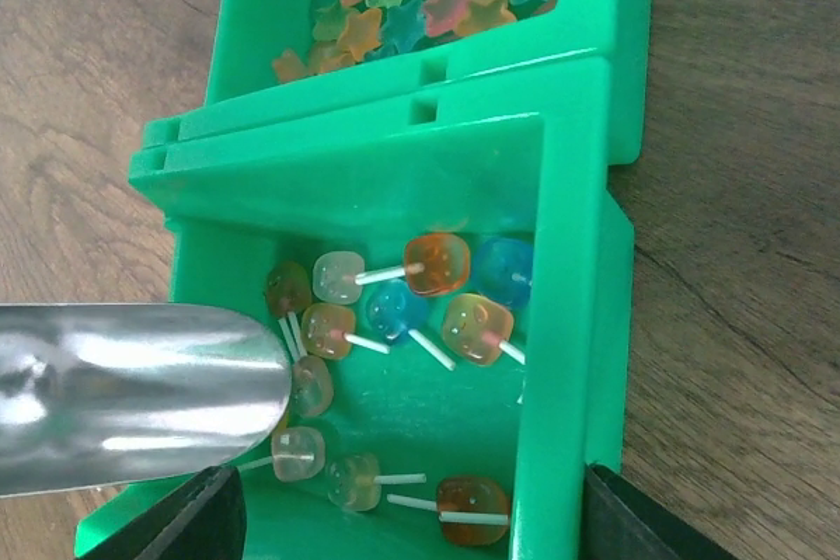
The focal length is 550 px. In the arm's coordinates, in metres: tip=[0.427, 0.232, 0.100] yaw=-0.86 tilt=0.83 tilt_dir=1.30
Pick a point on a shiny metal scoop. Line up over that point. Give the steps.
Shiny metal scoop: at (72, 397)
Going straight down, the gripper lands at: (550, 467)
Offset right in the picture ≈ -0.121 m
Offset up in the picture ≈ 0.019 m
Picture right, in the arm's axes = (cos(yaw), sin(yaw)) = (cos(-0.86), sin(-0.86)) = (0.652, -0.758)
Picture up, in the arm's axes = (-sin(yaw), cos(yaw)) = (0.758, 0.652)
Move = offset right × picture right + offset up × picture up = -0.121 × (0.652, -0.758) + 0.019 × (0.758, 0.652) = (-0.064, 0.104) m
Target = tip + move = (0.427, 0.232) + (-0.064, 0.104) = (0.363, 0.336) m
Length of the move = √((-0.064)² + 0.104²) = 0.122 m
Lined up already (within 0.02 m)? 0.122 ≥ 0.02, so no
